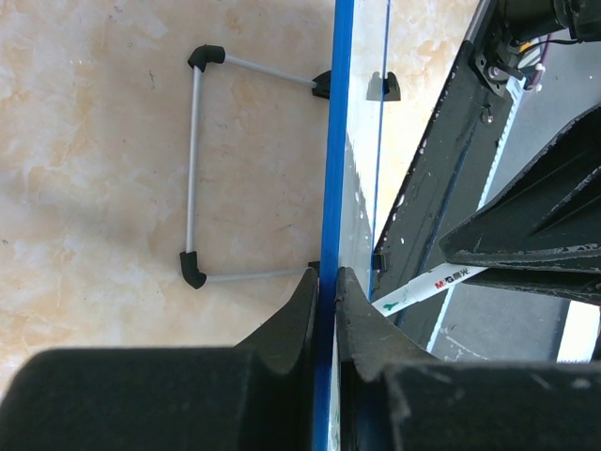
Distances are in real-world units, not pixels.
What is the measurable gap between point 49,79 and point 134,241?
99 millimetres

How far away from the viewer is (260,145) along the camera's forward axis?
299 mm

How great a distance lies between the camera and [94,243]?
9.51 inches

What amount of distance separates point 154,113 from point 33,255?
4.11 inches

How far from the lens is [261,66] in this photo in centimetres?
29.4

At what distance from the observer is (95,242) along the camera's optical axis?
9.50 inches

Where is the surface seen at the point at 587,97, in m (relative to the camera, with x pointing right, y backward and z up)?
(0.476, -0.635, 0.213)

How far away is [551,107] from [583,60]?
5.69 inches

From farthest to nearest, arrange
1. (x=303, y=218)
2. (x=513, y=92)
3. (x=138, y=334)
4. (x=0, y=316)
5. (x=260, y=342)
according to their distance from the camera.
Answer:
(x=513, y=92), (x=303, y=218), (x=138, y=334), (x=0, y=316), (x=260, y=342)

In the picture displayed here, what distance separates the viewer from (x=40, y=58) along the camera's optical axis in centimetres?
22.2

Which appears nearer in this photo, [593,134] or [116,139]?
[593,134]

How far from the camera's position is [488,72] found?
0.45 m

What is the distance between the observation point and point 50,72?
0.22 m

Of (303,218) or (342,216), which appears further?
(303,218)

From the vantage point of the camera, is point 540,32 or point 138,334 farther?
point 540,32

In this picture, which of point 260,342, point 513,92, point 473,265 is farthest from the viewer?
point 513,92

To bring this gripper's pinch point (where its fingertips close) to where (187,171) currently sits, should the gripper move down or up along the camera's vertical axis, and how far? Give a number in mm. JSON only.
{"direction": "up", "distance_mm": 54}

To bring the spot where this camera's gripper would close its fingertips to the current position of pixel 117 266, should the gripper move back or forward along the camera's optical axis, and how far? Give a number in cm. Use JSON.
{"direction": "forward", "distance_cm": 10.0}

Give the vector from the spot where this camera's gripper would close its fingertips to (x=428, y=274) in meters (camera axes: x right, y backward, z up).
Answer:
(0.045, -0.025, -0.002)

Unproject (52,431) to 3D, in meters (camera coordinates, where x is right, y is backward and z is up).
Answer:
(-0.018, -0.031, -0.015)

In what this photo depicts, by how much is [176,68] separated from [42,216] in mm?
117

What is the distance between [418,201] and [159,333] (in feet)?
0.89

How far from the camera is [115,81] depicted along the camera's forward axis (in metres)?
0.24

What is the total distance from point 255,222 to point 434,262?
0.713 feet

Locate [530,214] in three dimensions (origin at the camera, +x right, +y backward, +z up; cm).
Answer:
(8.8, -15.0, 0.4)

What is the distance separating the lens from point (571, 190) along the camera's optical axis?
14.4 cm

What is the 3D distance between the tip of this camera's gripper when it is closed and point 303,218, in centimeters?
17.7
